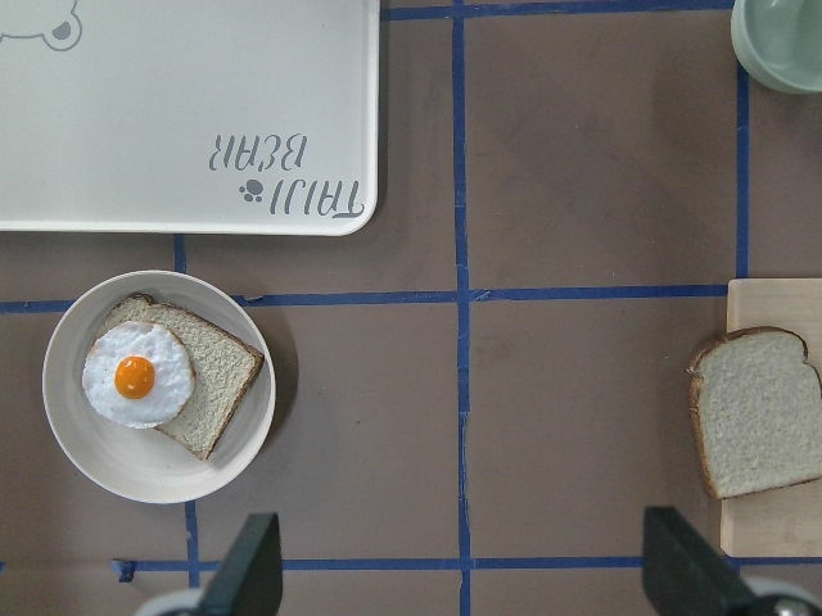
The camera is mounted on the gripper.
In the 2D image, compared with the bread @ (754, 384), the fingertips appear lower.
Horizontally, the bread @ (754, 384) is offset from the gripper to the right.
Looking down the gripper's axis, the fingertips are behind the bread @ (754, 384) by 32.6 centimeters.
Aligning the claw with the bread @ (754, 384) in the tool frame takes 26.6 centimeters to the right and 4.1 centimeters down.
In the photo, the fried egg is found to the left of the gripper.
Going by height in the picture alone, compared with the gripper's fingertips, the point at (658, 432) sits higher.
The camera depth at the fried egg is 49.3 centimeters.
